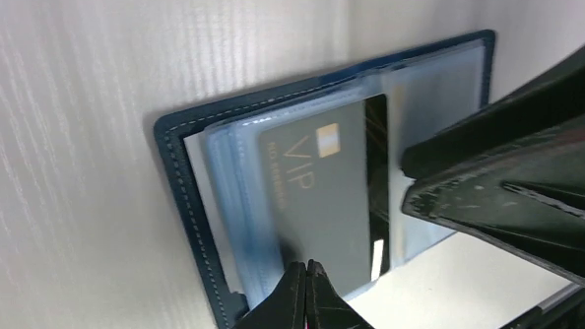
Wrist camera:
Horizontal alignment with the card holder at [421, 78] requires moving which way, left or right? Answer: right
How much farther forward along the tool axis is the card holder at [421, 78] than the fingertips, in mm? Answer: 64
